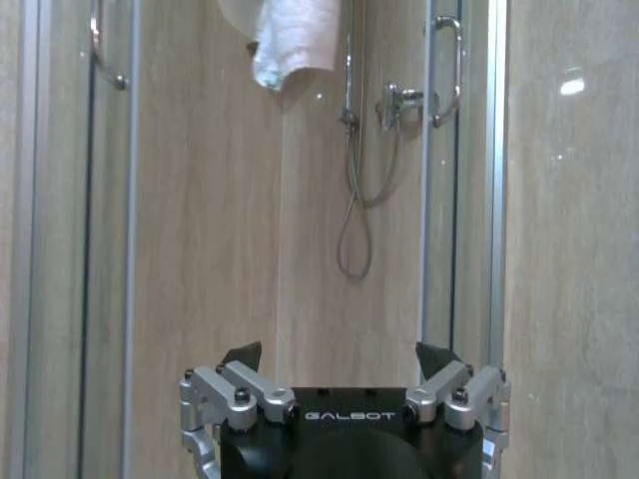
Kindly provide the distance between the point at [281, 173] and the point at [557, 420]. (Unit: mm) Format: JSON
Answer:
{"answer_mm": 1088}
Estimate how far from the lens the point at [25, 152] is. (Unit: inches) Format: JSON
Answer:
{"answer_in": 28}
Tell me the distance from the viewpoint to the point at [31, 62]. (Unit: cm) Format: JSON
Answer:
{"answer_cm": 72}
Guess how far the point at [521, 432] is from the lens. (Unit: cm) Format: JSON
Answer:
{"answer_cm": 80}
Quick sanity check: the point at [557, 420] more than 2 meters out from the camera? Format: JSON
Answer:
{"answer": false}
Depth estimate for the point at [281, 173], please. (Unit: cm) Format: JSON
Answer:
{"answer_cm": 137}
